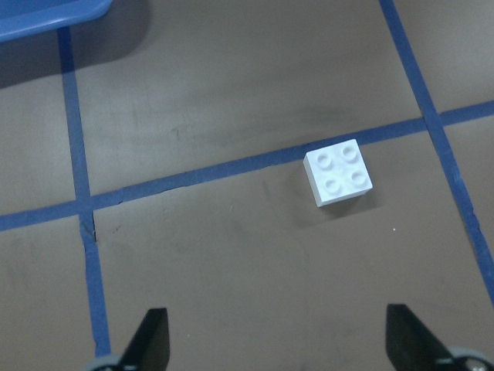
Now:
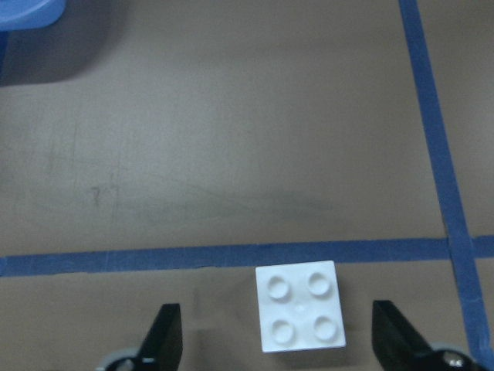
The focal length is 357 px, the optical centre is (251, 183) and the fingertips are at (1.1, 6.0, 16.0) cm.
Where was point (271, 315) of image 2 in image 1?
[323, 178]
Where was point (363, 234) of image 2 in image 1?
[368, 125]
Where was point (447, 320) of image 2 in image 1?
[431, 167]
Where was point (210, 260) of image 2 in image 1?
[269, 162]
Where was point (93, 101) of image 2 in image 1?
[153, 69]
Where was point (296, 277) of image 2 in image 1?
[333, 153]
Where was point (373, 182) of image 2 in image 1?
[369, 91]
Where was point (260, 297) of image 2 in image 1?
[313, 170]
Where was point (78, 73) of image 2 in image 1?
[134, 51]
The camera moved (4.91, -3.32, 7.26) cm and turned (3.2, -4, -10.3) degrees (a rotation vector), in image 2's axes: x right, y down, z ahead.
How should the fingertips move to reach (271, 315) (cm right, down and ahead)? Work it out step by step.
Match in image 1: (323, 178)
Lens distortion: small
With the camera's turn undone = (323, 178) rotated by (-3.2, 4, 10.3) degrees = (347, 213)
Parallax in y = 213 − 315 = -102 px
Pixels from centre = 213 − 183 = 30 px
Depth = (focal length × move down − pixels from centre × move ahead) ÷ parallax = (357 × (-3.32) − 30 × 7.26) ÷ (-102) = (-1185.24 − 217.8) ÷ (-102) = -1403.04 ÷ (-102) = 13.8 cm
Right of the camera = (x − centre x) × depth ÷ focal length = (271 − 251) × 13.8 ÷ 357 = 0.8 cm
Down from the camera = (y − centre y) × depth ÷ focal length = (315 − 183) × 13.8 ÷ 357 = 5.1 cm
From the fingertips = (right, down, depth) − fingertips = (0.8, 5.1, 13.8) − (1.1, 6.0, 16.0) = (-0.3, -0.9, -2.2) cm
Would closing now pinch that exact spot? maybe
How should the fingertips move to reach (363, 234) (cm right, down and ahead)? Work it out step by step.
Match in image 1: (368, 125)
Lens distortion: small
With the camera's turn undone = (368, 125) rotated by (-3.2, 4, 10.3) degrees = (402, 168)
Parallax in y = 168 − 234 = -66 px
Pixels from centre = 168 − 183 = -15 px
Depth = (focal length × move down − pixels from centre × move ahead) ÷ parallax = (357 × (-3.32) − (-15) × 7.26) ÷ (-66) = (-1185.24 − (-108.9)) ÷ (-66) = -1076.34 ÷ (-66) = 16.3 cm
Right of the camera = (x − centre x) × depth ÷ focal length = (363 − 251) × 16.3 ÷ 357 = 5.1 cm
Down from the camera = (y − centre y) × depth ÷ focal length = (234 − 183) × 16.3 ÷ 357 = 2.3 cm
From the fingertips = (right, down, depth) − fingertips = (5.1, 2.3, 16.3) − (1.1, 6.0, 16.0) = (4.0, -3.7, 0.3) cm
Would closing now pinch that exact spot? no
